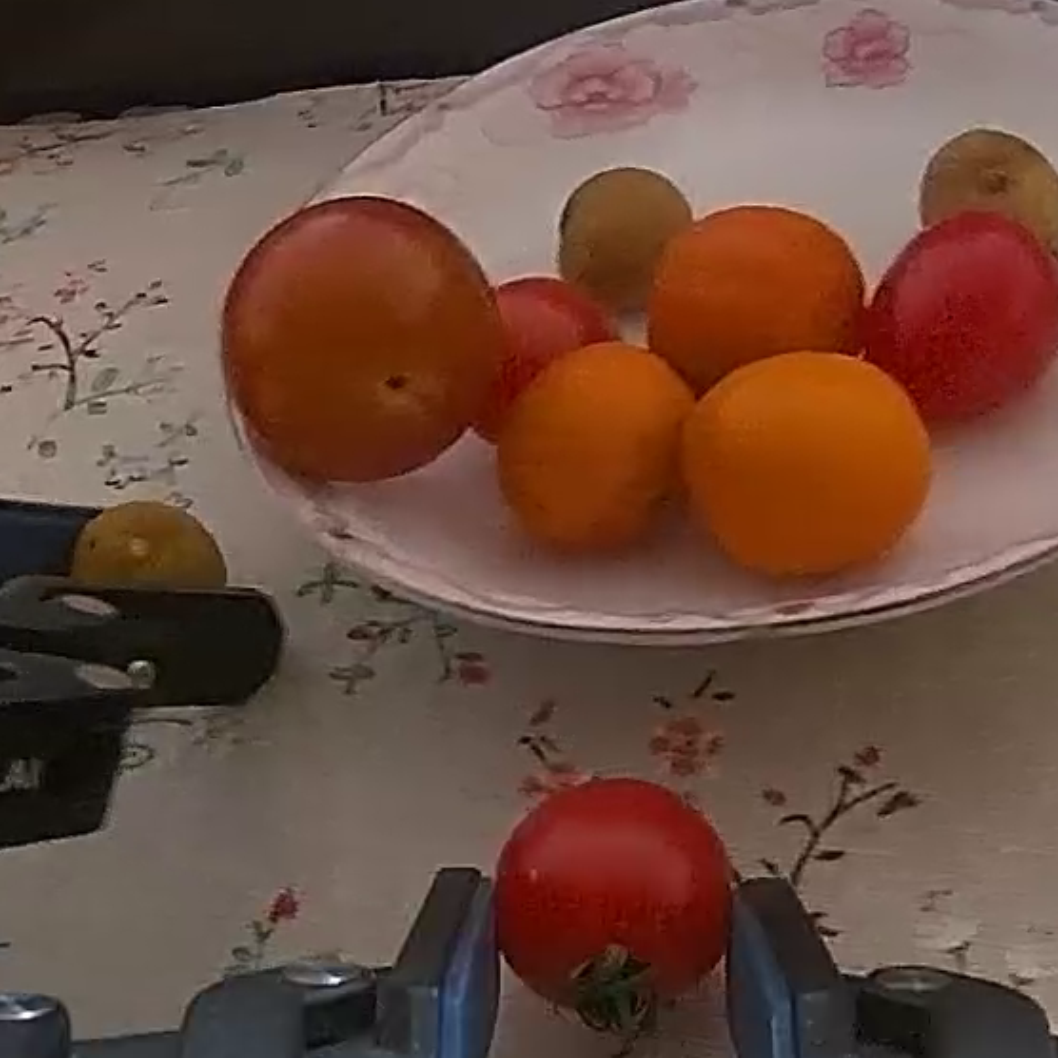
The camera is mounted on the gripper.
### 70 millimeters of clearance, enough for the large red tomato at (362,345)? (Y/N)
Y

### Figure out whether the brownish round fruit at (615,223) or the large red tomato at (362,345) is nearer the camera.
The large red tomato is nearer the lens.

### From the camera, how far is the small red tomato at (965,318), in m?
It's 0.208 meters away.

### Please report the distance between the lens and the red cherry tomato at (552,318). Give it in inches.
8.9 inches from the camera.

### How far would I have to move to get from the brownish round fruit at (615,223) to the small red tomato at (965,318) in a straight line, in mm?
Best guess: 72 millimeters.

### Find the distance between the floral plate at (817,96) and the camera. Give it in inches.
About 11.3 inches from the camera.

